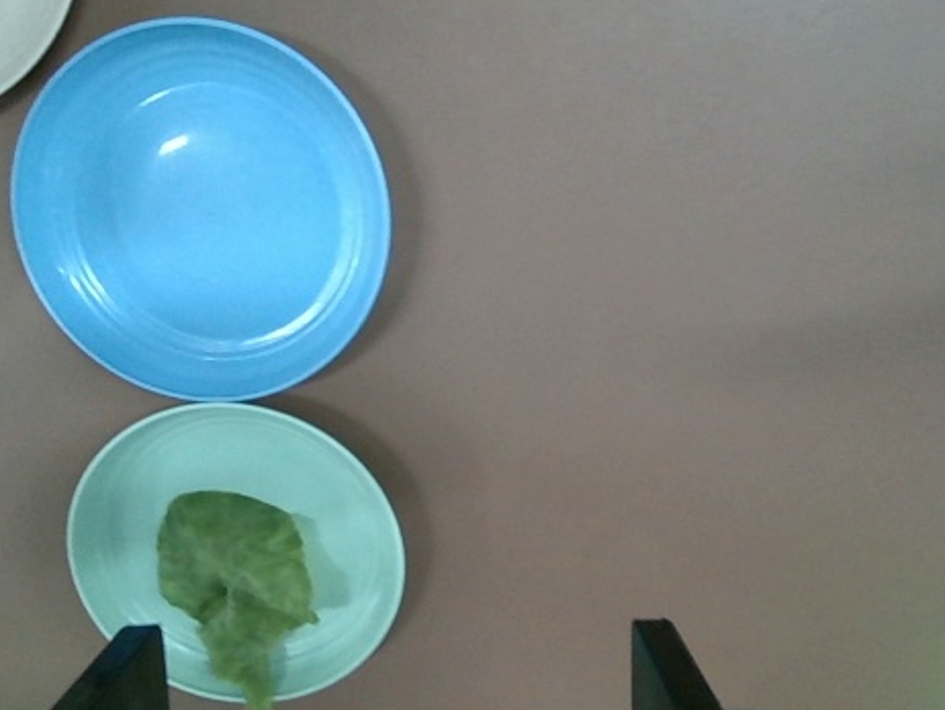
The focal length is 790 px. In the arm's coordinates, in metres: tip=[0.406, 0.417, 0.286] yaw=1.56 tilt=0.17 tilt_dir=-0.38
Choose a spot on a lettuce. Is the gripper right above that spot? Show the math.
Lettuce: pixel (234, 596)
Spot straight below the gripper: (459, 310)
Error right in the image ~ -0.132 m
Error up in the image ~ -0.165 m
Image right, in the arm's axes = (cos(yaw), sin(yaw)) = (cos(1.56), sin(1.56)) = (0.011, 1.000)
Image up, in the arm's axes = (-sin(yaw), cos(yaw)) = (-1.000, 0.011)
Move = error right * image right + error up * image up = -0.132 * (0.011, 1.000) + (-0.165) * (-1.000, 0.011) = (0.164, -0.134) m
New position = tip + move = (0.406, 0.417) + (0.164, -0.134) = (0.570, 0.283) m
Length of the move = sqrt(0.164**2 + (-0.134)**2) = 0.212 m
Lined up (within 0.02 m)? 0.212 >= 0.02, so no
